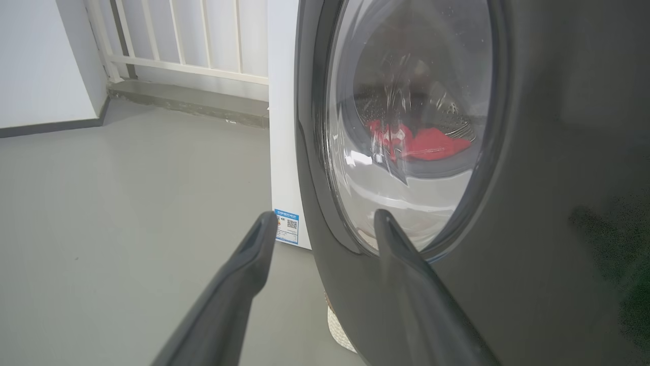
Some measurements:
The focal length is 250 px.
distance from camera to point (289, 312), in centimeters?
The camera is 53.7 cm from point (289, 312).
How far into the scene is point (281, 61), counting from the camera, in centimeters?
About 42.3 cm.
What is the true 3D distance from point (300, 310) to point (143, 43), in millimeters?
Roughly 1316 mm.
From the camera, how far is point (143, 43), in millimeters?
Looks like 1080 mm.
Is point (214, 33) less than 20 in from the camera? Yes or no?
no
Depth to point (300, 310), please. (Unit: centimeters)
Depth: 54.7 cm.
